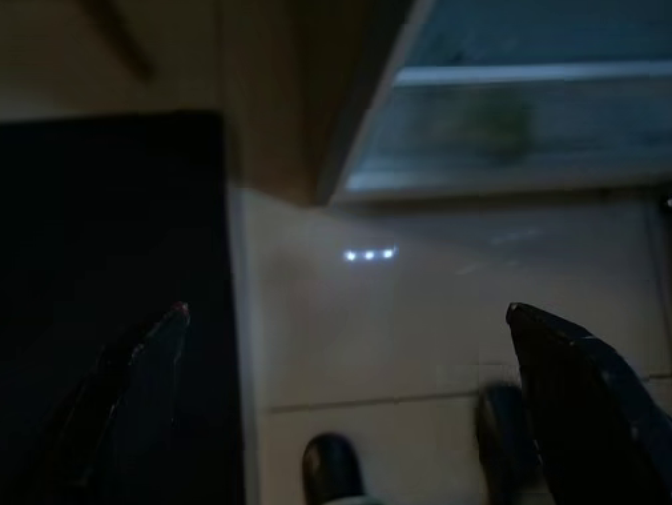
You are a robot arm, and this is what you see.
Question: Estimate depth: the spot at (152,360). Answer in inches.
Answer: 3 inches

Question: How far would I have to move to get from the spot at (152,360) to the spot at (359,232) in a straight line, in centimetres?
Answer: 61 centimetres

